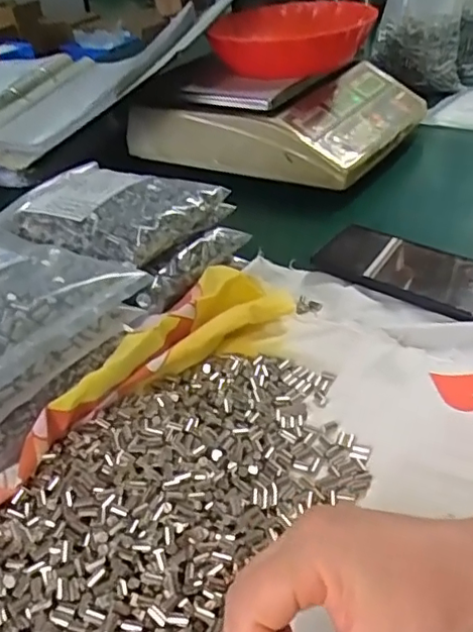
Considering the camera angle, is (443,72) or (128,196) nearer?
(128,196)

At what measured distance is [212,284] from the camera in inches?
18.80

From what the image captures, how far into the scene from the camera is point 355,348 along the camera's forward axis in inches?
17.89

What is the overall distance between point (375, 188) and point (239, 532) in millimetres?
549

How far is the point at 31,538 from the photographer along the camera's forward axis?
32.5 centimetres

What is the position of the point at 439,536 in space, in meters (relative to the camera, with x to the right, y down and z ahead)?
(0.078, 0.085, 0.225)

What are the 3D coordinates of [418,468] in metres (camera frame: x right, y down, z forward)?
(0.111, 0.094, 0.361)

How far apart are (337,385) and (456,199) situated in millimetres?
432

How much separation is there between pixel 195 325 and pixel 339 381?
0.119 m

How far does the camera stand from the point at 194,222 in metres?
0.509

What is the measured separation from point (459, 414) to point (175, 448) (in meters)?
0.190

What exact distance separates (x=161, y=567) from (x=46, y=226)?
11.67 inches

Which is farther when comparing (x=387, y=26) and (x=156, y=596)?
(x=387, y=26)

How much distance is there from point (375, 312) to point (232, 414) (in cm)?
16.8

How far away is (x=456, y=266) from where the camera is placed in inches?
20.59

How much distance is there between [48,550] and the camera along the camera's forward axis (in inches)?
12.45

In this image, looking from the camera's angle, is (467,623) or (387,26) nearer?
(467,623)

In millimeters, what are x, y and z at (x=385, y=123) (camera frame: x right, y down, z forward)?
(185, -238, 743)

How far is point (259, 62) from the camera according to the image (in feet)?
2.404

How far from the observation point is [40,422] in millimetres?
380

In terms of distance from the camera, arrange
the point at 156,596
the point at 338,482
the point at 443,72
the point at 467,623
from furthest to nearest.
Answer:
the point at 443,72 → the point at 338,482 → the point at 156,596 → the point at 467,623

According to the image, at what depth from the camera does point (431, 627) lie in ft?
0.672

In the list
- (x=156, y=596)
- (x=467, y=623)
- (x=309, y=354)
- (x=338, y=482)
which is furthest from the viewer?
(x=309, y=354)
